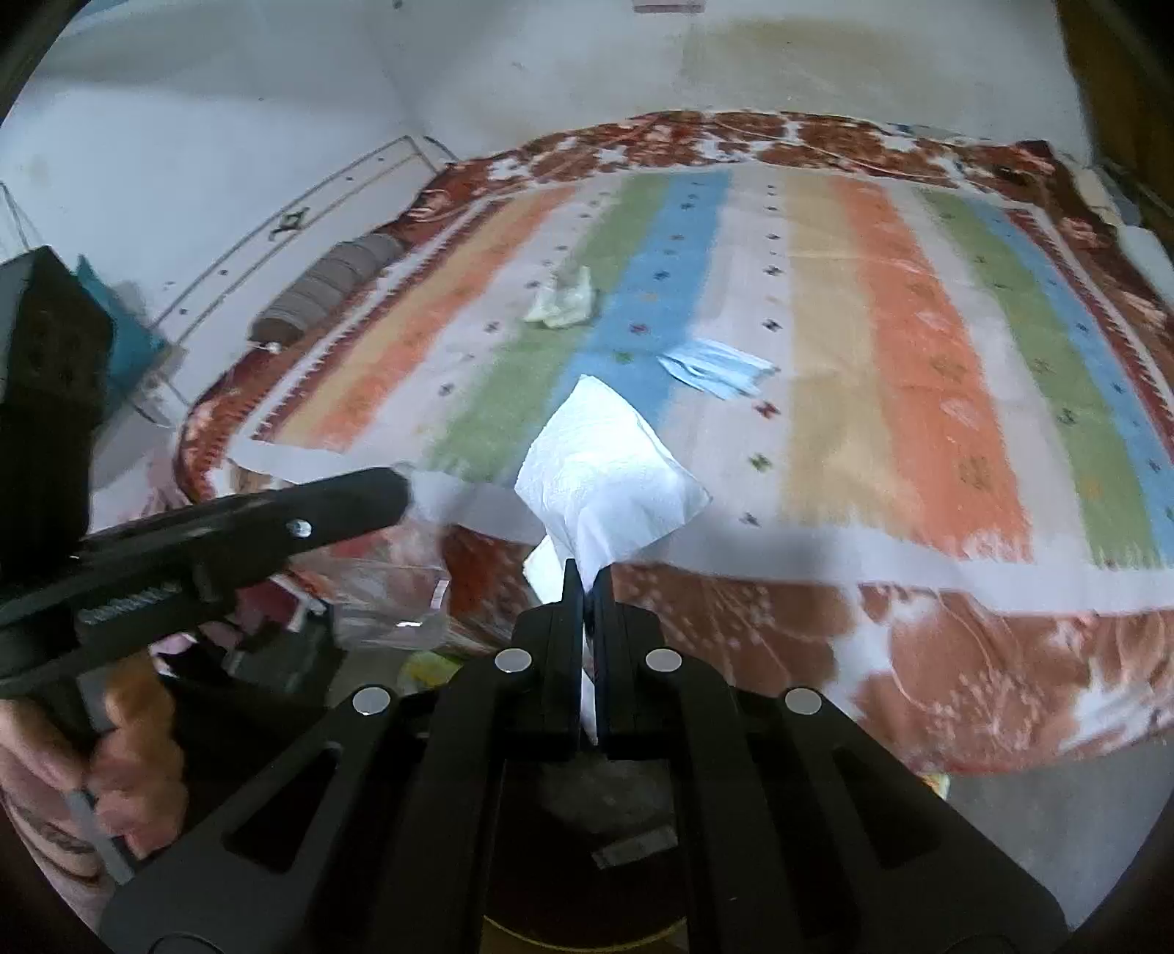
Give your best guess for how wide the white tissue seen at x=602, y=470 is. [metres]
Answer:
0.041
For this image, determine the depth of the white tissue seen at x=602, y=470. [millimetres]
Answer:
118
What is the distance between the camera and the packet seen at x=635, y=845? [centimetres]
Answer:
32.9
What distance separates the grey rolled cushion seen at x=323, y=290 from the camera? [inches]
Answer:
32.2
